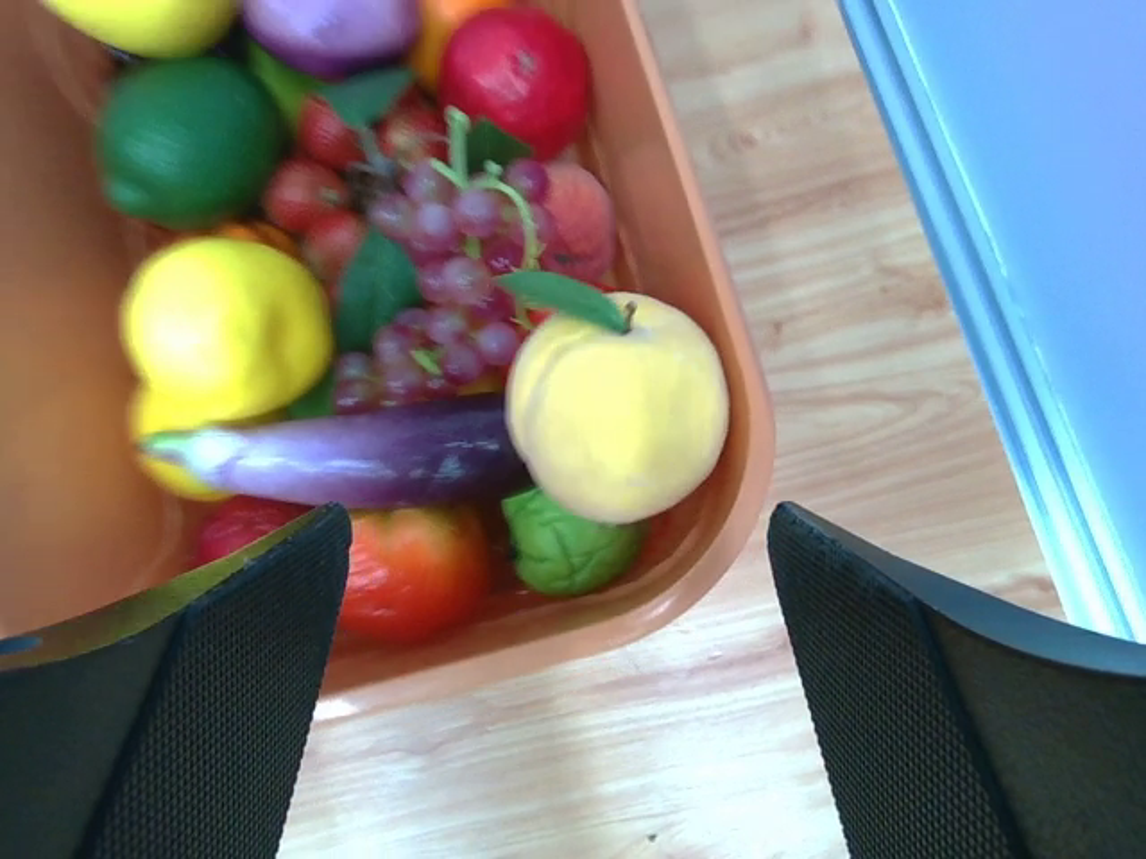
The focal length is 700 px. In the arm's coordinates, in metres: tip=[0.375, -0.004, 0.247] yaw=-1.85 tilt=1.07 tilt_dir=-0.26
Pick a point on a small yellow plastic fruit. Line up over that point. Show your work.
Small yellow plastic fruit: at (618, 416)
Going straight down, the gripper lands at: (574, 546)
Offset right in the picture ≈ 0.016 m
Offset up in the picture ≈ 0.036 m
Picture right, in the arm's axes = (cos(yaw), sin(yaw)) = (cos(-1.85), sin(-1.85)) = (-0.276, -0.961)
Picture up, in the arm's axes = (-sin(yaw), cos(yaw)) = (0.961, -0.276)
Move = offset right * picture right + offset up * picture up = 0.016 * (-0.276, -0.961) + 0.036 * (0.961, -0.276) = (0.030, -0.025) m
Goal = tip + move = (0.375, -0.004) + (0.030, -0.025) = (0.405, -0.029) m
Length of the move = sqrt(0.030^2 + (-0.025)^2) = 0.039 m
Lined up to begin with (within 0.02 m)? 0.039 >= 0.02, so no
